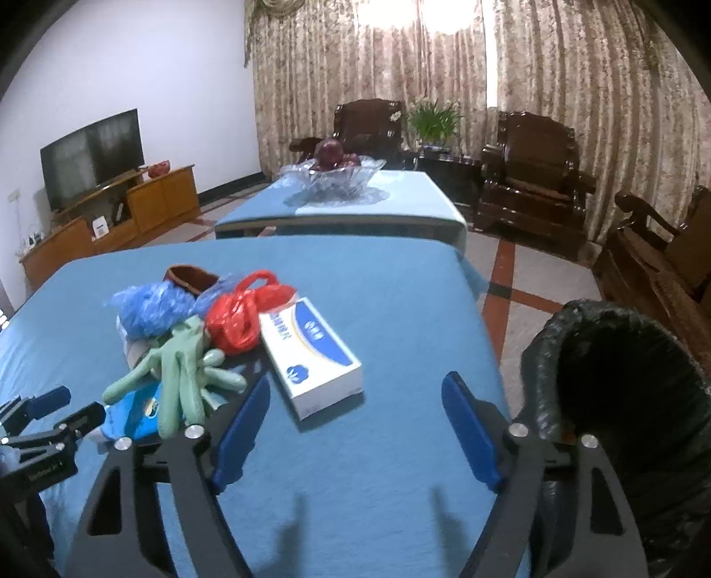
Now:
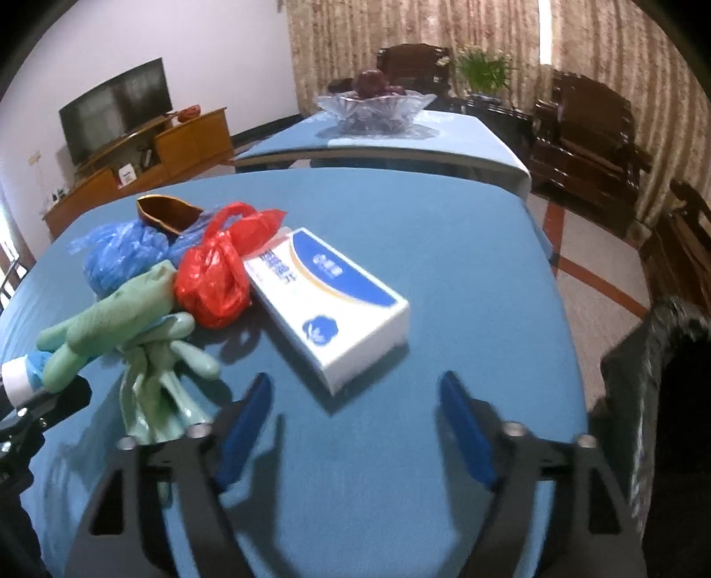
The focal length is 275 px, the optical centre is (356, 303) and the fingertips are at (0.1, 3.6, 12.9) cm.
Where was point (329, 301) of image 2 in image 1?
[307, 356]
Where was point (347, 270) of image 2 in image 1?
[326, 336]
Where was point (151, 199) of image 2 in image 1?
[180, 267]
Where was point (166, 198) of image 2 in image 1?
[192, 267]
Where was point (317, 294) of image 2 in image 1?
[301, 349]
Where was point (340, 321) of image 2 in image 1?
[311, 370]
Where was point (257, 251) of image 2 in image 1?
[271, 310]
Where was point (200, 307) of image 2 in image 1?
[223, 339]
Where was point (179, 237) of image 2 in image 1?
[201, 296]
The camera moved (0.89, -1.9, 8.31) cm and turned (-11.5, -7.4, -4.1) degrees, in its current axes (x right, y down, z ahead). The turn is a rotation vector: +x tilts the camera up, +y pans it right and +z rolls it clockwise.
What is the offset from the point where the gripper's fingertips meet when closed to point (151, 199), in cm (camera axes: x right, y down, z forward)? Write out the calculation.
Same point in image 1: (180, 267)
Lens distortion: too large to triangulate
Depth ≈ 14.9 cm
Right of the camera ≈ -15.1 cm
Down from the camera ≈ -7.7 cm
From the fingertips = (right, down, depth) − fingertips = (-15.1, -7.7, 14.9) − (0.1, 3.6, 12.9) = (-15.2, -11.3, 2.0) cm
Between the fingers? no
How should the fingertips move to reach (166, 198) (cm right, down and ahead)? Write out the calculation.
Same point in image 1: (192, 267)
Lens distortion: too large to triangulate
Depth ≈ 15.9 cm
Right of the camera ≈ -14.4 cm
Down from the camera ≈ -8.0 cm
From the fingertips = (right, down, depth) − fingertips = (-14.4, -8.0, 15.9) − (0.1, 3.6, 12.9) = (-14.5, -11.6, 3.0) cm
Between the fingers? no
